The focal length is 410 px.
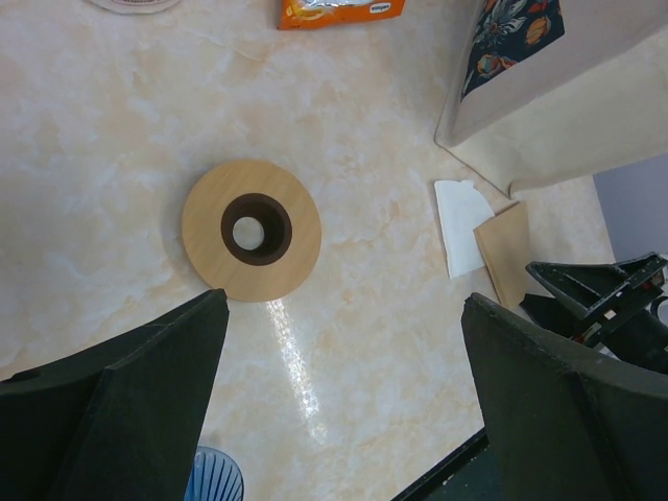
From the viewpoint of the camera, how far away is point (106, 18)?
320 mm

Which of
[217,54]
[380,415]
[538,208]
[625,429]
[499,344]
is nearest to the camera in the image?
[625,429]

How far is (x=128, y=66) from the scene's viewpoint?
1.065 feet

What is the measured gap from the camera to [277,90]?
1.280 feet

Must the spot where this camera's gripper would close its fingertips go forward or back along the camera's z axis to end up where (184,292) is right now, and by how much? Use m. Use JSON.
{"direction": "forward", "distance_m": 0.179}

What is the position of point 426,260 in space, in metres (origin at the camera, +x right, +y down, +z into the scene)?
(0.098, 0.010, 0.462)

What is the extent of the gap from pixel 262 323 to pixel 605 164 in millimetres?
400

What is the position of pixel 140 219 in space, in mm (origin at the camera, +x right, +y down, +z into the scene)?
(-155, -25, 317)

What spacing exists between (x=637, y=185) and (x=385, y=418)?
0.577m

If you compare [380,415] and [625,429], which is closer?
[625,429]

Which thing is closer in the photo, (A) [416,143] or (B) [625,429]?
(B) [625,429]

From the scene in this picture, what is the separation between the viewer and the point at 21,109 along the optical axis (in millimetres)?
285

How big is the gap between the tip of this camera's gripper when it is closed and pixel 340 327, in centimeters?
25.4

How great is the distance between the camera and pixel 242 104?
1.215 feet

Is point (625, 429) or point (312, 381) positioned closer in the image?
point (625, 429)

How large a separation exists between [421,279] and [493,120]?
0.186 metres

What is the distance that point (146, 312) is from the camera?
12.28 inches

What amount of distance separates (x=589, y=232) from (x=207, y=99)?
597 millimetres

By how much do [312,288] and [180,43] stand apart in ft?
0.802

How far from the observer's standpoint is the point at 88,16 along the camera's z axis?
0.313m

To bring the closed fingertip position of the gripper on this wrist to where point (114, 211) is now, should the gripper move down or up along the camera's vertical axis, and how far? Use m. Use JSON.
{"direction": "up", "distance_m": 0.049}

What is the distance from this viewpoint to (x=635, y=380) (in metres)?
0.073

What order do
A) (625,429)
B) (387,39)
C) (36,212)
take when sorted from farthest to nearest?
(387,39) > (36,212) > (625,429)

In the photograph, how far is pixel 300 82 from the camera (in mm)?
403

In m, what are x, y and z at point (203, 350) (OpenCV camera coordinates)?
(-0.042, 0.031, 0.126)

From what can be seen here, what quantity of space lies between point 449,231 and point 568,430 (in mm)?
416

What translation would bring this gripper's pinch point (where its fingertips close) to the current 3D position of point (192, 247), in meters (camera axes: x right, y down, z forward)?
(-0.113, -0.022, 0.160)
